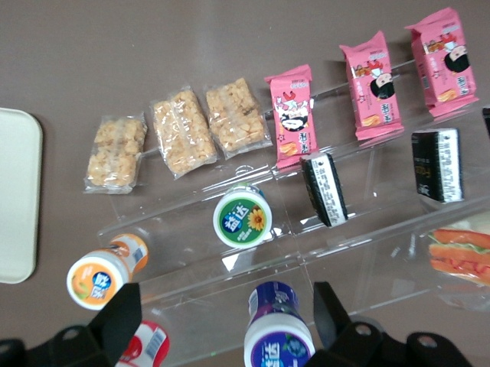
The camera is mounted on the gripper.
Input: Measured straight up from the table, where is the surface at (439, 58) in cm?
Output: 6.5
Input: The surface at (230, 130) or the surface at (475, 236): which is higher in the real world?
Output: surface at (475, 236)
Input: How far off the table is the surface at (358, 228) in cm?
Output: 0.0
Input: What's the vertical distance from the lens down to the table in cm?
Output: 43.8
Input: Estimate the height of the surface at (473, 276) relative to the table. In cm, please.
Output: 18.5
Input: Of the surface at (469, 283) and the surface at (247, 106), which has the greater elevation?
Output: surface at (469, 283)
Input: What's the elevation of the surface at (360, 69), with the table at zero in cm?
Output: 6.5
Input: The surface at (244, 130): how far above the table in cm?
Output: 5.7
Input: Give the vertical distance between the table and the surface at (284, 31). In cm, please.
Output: 0.0
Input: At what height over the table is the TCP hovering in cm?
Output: 29.0
